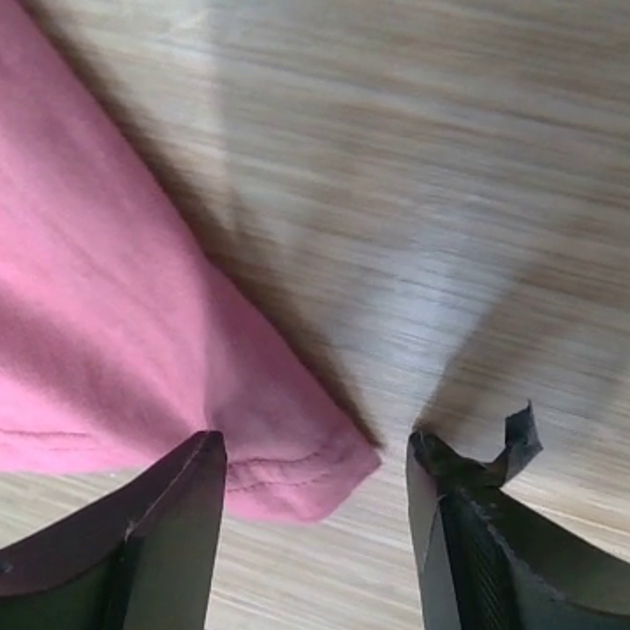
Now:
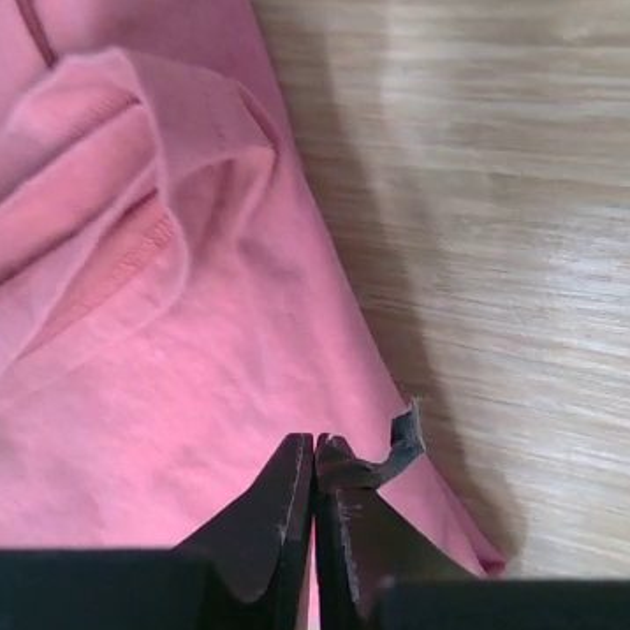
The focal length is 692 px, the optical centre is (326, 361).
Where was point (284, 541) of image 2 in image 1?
on the gripper
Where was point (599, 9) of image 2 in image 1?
out of view
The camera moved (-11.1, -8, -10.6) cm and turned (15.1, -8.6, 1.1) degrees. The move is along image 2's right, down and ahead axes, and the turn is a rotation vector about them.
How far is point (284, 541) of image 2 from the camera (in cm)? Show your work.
Same point in image 1: it moves with the camera, so can't triangulate
Depth by eye ~ 8.5 cm
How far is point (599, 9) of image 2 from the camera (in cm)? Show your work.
Same point in image 1: out of view, so can't triangulate
Depth by eye ~ 13.3 cm
